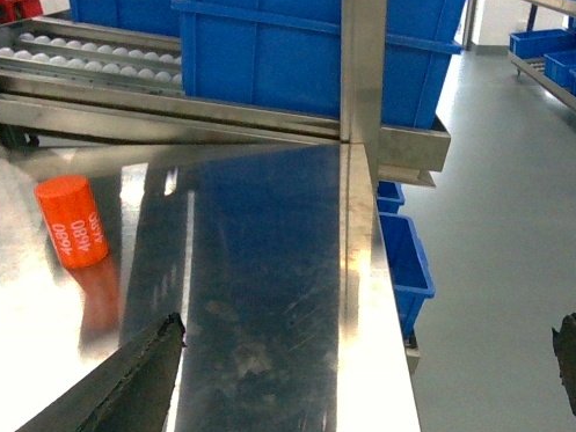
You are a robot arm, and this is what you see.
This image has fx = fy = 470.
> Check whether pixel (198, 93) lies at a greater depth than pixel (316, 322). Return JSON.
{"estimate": true}
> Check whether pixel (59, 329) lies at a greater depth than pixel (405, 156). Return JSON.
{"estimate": false}
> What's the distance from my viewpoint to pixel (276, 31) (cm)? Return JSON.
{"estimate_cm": 77.3}
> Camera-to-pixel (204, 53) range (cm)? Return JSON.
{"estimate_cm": 81.1}
